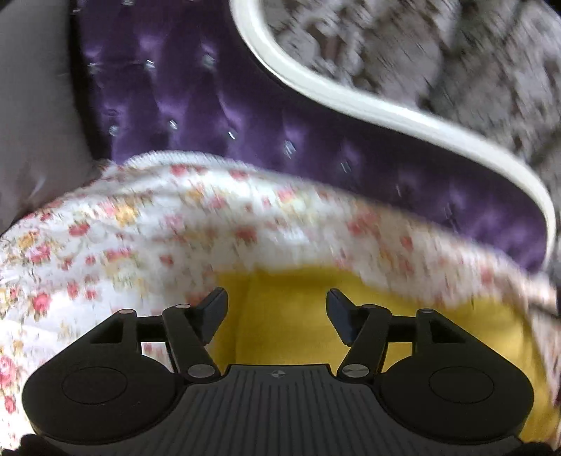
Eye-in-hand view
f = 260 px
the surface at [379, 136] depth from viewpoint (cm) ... 34.4
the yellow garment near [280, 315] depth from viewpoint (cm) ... 19.5
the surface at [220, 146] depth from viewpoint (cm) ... 37.8
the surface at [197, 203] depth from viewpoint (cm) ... 29.6
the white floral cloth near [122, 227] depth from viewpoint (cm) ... 23.6
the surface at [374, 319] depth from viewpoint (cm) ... 9.1
